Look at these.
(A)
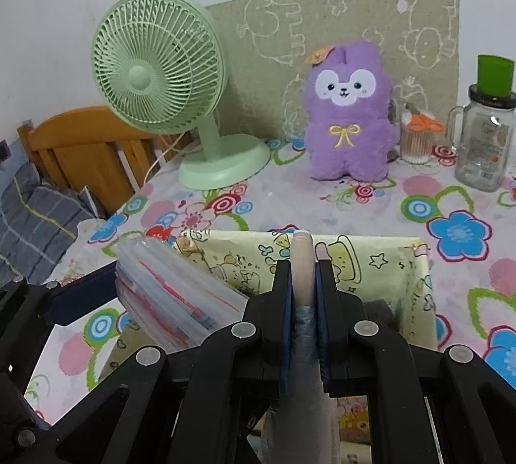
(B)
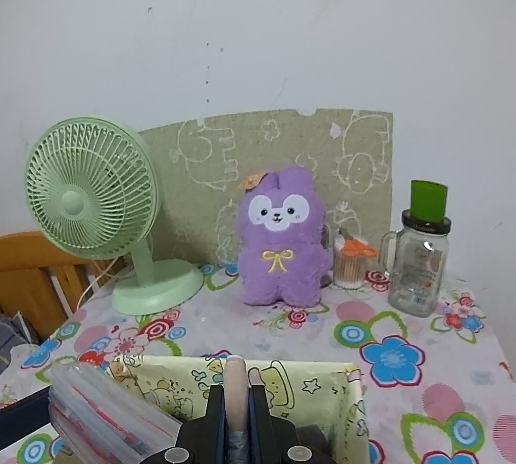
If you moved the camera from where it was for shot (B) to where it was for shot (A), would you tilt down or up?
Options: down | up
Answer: down
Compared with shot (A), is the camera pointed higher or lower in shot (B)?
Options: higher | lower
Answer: higher
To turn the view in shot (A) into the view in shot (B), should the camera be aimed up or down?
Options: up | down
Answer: up
